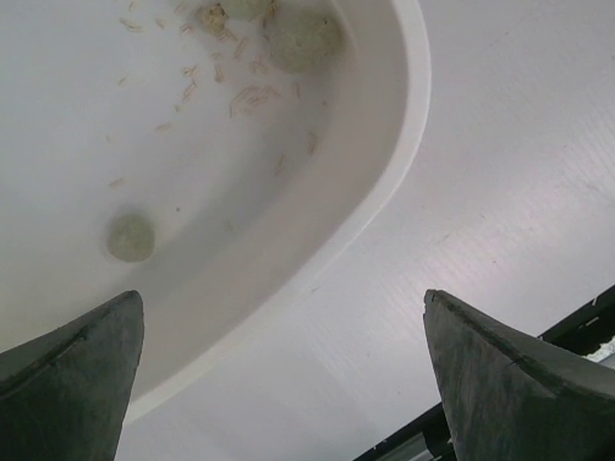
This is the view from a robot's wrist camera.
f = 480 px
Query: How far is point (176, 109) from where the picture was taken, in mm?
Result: Around 277 mm.
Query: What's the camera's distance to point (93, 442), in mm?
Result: Around 108 mm.
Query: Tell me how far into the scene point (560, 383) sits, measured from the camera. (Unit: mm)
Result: Around 77 mm.
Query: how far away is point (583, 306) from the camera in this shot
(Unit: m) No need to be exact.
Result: Around 0.30 m.
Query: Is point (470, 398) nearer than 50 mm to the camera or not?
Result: No.
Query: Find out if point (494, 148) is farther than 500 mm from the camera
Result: No.
